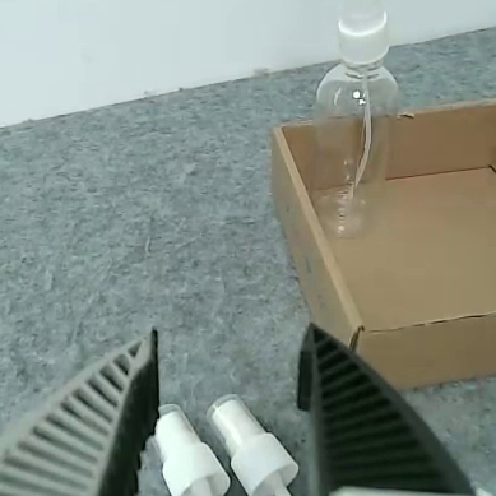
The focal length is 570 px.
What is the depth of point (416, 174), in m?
0.408
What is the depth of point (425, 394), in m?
0.281
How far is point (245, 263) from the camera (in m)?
0.369
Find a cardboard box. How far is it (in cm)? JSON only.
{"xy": [488, 269], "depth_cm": 34.4}
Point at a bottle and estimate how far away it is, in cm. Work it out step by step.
Position in the image: (357, 93)
Opposite edges: (316, 94), (396, 109)
Size in pixels = sqrt((396 - 316)^2 + (109 - 94)^2) = 81 px
Actual size ≈ 4.6 cm
Distance from the camera = focal length * actual size / size in pixels = 570 * 4.6 / 81 = 32.4 cm
